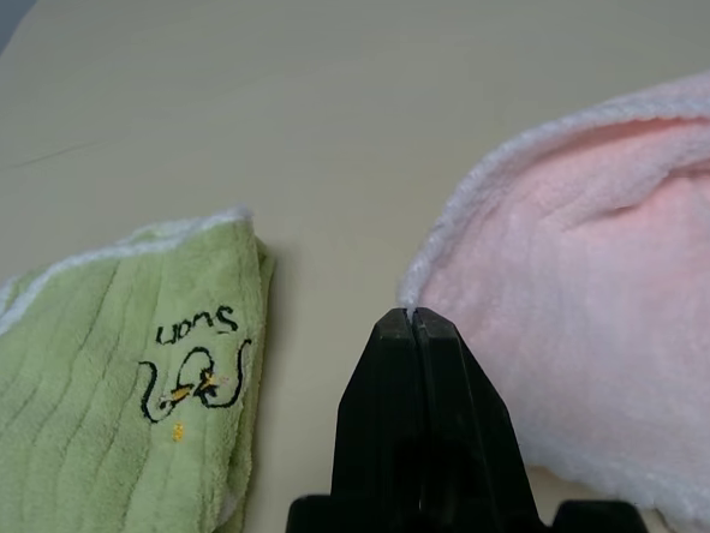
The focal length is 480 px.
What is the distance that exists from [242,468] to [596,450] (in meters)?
0.126

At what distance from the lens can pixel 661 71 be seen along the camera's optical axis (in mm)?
291

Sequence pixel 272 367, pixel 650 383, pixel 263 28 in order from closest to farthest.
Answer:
pixel 650 383
pixel 272 367
pixel 263 28

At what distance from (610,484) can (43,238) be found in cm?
36.1

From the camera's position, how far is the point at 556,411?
0.519ft

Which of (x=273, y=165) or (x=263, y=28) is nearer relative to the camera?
(x=273, y=165)

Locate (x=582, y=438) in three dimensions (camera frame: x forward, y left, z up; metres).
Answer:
(0.153, -0.076, -0.057)

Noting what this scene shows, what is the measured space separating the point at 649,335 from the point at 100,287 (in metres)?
0.228

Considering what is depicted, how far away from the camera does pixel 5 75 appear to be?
0.546m

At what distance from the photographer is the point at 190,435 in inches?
6.77

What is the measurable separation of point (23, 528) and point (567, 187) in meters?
0.230

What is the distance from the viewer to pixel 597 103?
0.286m

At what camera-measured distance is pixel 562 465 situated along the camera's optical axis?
15.1 centimetres

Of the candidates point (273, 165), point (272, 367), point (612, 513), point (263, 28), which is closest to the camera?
point (612, 513)

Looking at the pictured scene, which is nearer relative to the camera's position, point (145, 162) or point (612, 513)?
point (612, 513)

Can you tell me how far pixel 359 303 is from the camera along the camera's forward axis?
0.769 ft

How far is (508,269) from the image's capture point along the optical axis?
0.584 feet

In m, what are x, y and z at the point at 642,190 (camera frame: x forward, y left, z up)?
(0.180, -0.111, 0.030)

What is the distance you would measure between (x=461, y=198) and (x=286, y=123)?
0.221 meters

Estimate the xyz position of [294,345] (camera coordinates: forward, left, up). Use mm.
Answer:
(227, 28, -38)

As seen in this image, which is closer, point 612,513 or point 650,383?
point 612,513

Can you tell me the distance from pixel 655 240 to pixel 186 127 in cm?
33.4

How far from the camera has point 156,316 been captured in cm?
21.2
